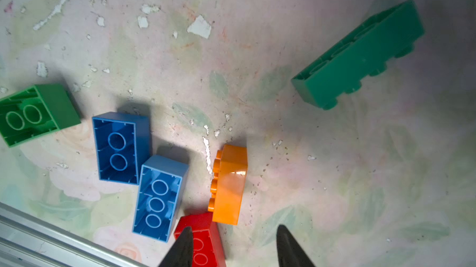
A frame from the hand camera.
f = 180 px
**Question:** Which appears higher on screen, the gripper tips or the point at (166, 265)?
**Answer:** the gripper tips

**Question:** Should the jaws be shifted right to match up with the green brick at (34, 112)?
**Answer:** nope

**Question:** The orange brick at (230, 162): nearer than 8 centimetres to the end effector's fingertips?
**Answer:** yep

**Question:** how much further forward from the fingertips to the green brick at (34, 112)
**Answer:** about 62 millimetres

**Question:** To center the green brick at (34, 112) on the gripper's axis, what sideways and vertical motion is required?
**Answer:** left: 148 millimetres, up: 40 millimetres

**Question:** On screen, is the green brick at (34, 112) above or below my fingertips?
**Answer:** above

